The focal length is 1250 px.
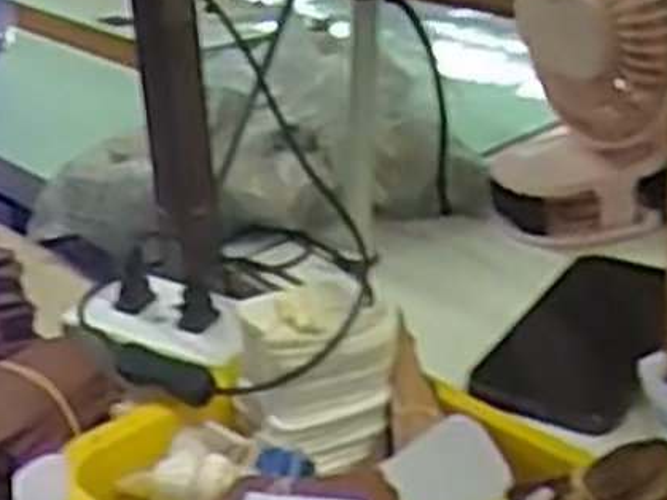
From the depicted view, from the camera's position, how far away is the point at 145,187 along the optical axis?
2.646 feet

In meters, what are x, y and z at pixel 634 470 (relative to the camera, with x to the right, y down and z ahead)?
(0.129, 0.095, 0.553)

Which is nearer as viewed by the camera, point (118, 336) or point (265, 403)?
point (265, 403)

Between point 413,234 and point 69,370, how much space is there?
27.1 cm

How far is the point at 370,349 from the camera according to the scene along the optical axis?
0.64 metres

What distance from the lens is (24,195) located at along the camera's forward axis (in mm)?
1021

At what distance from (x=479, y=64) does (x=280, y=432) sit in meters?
0.69

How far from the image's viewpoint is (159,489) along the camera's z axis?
24.01 inches

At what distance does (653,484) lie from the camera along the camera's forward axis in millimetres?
549

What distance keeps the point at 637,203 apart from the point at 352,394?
265 mm

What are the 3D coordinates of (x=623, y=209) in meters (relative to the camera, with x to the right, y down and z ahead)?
(0.182, -0.026, 0.806)

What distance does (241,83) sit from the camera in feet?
2.73

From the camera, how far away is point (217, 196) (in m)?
0.79

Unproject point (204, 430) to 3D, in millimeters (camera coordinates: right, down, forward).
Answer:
(-65, 92, 635)

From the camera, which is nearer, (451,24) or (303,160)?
(303,160)

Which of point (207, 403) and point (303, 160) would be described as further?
point (303, 160)

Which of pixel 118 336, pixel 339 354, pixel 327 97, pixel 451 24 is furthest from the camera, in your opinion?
pixel 451 24

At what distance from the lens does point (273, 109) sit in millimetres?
813

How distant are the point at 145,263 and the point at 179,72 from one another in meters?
0.12

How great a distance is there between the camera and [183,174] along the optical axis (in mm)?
767

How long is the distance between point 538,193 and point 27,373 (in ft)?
1.15

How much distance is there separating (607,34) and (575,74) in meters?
0.04

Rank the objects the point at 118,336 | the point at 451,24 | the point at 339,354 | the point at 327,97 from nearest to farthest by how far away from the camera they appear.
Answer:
the point at 339,354 < the point at 118,336 < the point at 327,97 < the point at 451,24
